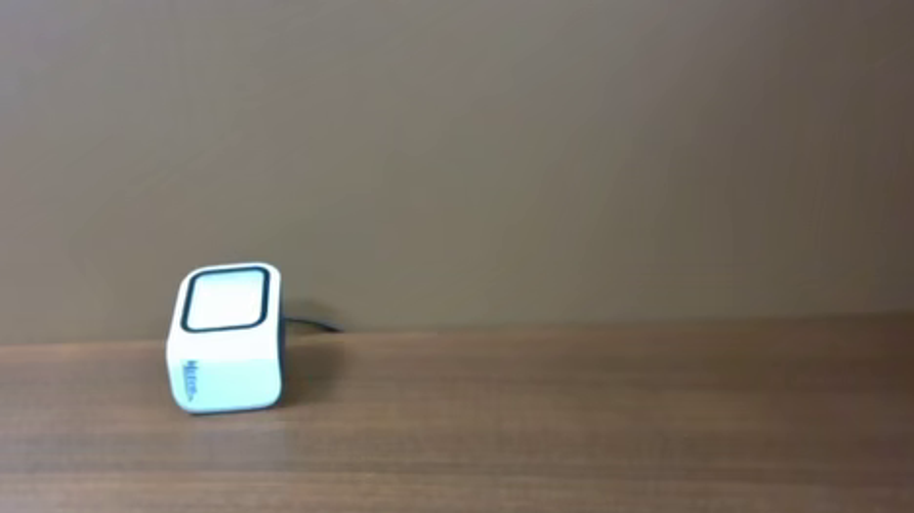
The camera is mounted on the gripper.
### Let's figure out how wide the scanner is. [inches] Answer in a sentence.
The width of the scanner is 3.8 inches.

